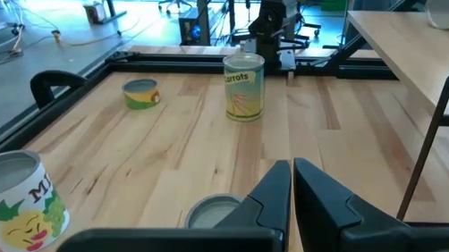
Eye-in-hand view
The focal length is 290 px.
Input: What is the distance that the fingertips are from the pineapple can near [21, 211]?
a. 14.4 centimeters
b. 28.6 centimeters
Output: b. 28.6 centimeters
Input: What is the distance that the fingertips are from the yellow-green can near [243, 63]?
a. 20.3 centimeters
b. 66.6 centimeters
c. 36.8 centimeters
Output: c. 36.8 centimeters
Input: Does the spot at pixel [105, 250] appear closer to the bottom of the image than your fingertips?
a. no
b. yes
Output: b. yes
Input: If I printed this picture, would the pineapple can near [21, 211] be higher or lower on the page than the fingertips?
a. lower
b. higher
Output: a. lower
